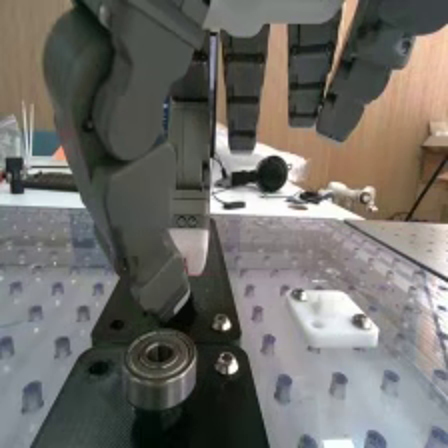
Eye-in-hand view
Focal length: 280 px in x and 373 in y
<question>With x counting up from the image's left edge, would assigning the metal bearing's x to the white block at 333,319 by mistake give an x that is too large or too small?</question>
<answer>too small</answer>
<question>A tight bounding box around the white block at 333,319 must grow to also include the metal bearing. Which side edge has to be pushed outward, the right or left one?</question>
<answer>left</answer>
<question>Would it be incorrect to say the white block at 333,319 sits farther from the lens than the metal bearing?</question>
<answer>no</answer>
